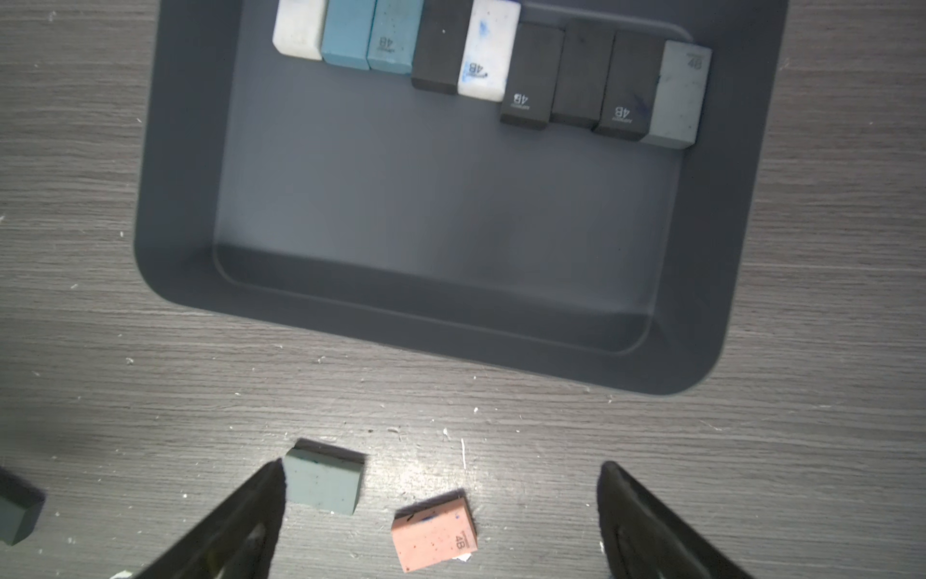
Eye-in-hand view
1. Compute the distance along the gripper's forward axis from the finger tips to the blue eraser at pixel (400, 25).
0.145 meters in the pointing direction.
2. Could you tell me how far to the left or right the dark eraser at pixel (538, 41) is from the fingers?
Approximately 0.045 meters right.
3. You're trying to reach the blue eraser at pixel (400, 25). Move left or right?
My answer: left.
4. From the tips of the fingers, how far forward along the approach axis is the dark eraser at pixel (538, 41)?
0.141 meters ahead.
5. Would the hand remain short of the white eraser at pixel (490, 65) following a 0.07 meters forward move along its axis? (yes/no)
yes
